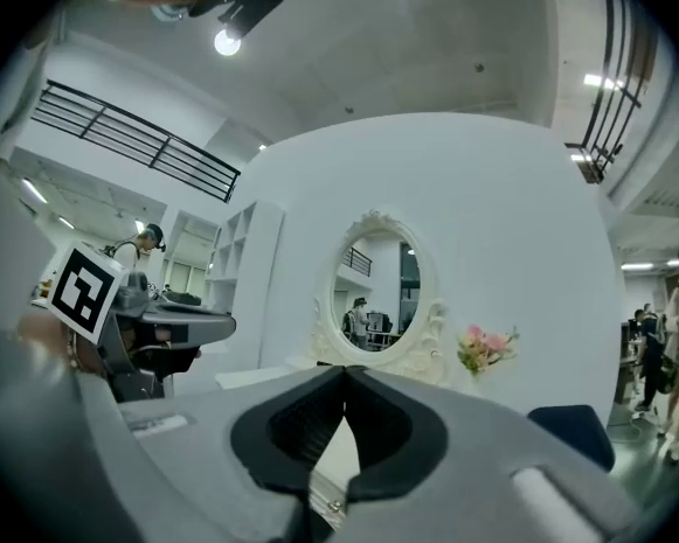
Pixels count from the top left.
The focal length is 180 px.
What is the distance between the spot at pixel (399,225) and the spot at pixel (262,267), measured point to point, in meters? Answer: 0.991 m
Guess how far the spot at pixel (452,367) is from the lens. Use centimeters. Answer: 49.3 cm
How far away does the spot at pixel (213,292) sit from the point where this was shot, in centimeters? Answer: 147.1 cm
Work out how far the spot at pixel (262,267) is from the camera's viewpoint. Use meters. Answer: 1.250 m
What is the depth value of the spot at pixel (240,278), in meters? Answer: 1.115 m
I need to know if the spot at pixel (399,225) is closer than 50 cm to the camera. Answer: no
